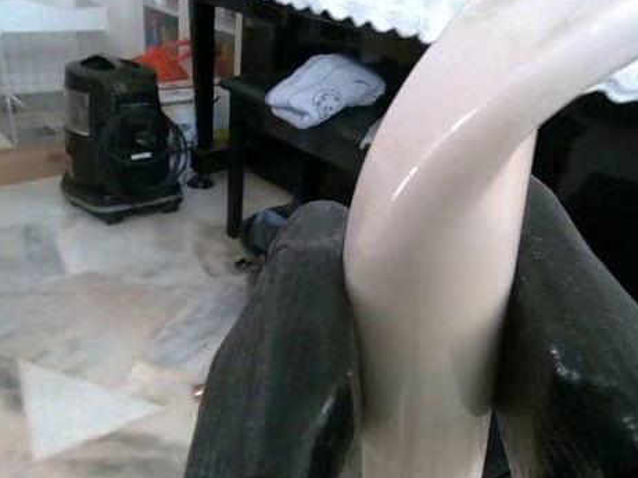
the spot at pixel [419, 342] distance from viewpoint (cm)	6.7
estimated 3D distance, the spot at pixel [40, 406] to the spot at pixel [45, 259] (cm)	47.1
the spot at pixel [40, 406] observed depth (cm)	99.9
lens-to-spot at pixel [354, 111] distance (cm)	117.1
farther from camera (the spot at pixel [365, 311] vs the spot at pixel [22, 319])	spot at pixel [22, 319]
camera depth of the spot at pixel [45, 259] (cm)	136.8
